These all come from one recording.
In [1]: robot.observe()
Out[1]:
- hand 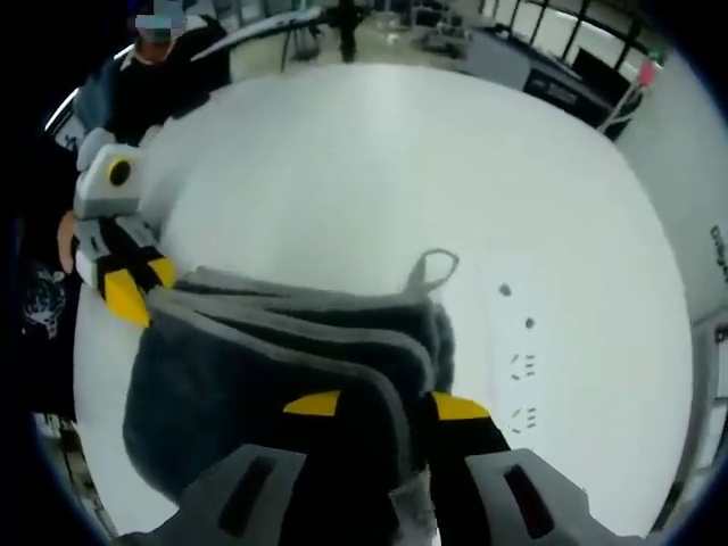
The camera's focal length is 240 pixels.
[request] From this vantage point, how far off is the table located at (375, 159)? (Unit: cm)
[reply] about 21.4 cm
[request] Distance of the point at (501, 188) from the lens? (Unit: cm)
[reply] about 21.2 cm
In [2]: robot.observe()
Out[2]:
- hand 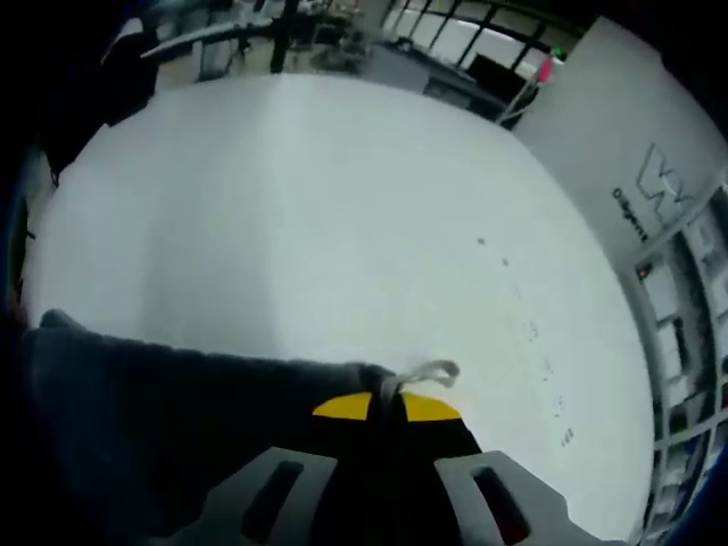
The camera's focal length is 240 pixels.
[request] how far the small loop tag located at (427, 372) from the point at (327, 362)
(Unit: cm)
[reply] about 6.3 cm
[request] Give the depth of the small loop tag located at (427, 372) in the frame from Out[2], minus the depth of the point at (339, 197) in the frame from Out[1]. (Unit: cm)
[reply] -5.2 cm
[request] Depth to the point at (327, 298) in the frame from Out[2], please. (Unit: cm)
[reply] about 14.8 cm
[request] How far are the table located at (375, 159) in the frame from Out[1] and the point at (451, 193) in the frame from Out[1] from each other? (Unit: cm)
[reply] about 8.0 cm
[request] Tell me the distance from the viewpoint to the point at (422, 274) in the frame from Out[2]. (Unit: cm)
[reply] about 18.3 cm
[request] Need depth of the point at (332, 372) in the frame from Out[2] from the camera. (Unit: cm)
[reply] about 12.3 cm
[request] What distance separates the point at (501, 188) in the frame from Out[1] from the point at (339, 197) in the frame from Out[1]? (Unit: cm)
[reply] about 16.2 cm
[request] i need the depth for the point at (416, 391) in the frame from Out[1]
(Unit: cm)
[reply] about 11.4 cm
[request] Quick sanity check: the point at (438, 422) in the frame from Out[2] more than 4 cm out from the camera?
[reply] yes
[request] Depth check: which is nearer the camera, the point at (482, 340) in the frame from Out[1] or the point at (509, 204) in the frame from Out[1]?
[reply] the point at (482, 340) in the frame from Out[1]
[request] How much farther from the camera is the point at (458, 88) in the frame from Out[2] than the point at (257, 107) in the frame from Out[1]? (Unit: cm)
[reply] 119.6 cm
